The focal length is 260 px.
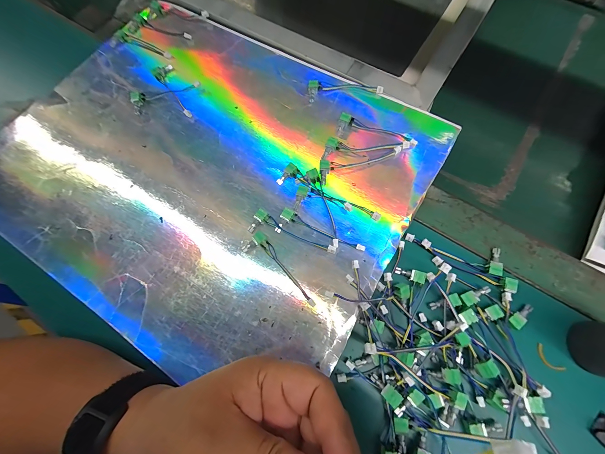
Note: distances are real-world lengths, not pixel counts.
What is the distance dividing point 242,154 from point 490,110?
0.325 metres

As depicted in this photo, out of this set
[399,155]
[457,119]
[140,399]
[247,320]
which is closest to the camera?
[140,399]

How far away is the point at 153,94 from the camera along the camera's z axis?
337 millimetres

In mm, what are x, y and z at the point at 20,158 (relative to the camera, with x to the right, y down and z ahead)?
(-352, -85, 323)

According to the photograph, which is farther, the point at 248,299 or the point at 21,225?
the point at 21,225

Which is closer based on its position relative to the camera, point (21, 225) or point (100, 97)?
point (21, 225)

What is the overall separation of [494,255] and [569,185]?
14.8cm

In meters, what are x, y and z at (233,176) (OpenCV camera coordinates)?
(-0.080, -0.059, 0.302)

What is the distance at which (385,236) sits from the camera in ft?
0.859

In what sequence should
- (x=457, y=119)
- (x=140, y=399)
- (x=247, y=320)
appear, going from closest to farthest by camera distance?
(x=140, y=399) < (x=247, y=320) < (x=457, y=119)

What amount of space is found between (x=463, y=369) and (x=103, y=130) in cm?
47.3

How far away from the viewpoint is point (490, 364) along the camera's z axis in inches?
8.36

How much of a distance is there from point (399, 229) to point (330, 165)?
4.04 inches

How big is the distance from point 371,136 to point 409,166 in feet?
0.187

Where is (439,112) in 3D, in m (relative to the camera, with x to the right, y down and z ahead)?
(0.175, -0.146, 0.331)

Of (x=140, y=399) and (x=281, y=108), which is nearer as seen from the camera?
(x=140, y=399)

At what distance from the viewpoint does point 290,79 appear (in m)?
0.340

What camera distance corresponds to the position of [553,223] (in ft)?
0.960

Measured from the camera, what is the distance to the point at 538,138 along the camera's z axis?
1.034ft

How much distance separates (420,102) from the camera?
31.5cm

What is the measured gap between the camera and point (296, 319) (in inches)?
9.68

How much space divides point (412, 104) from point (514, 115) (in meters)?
0.142

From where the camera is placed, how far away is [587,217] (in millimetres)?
284
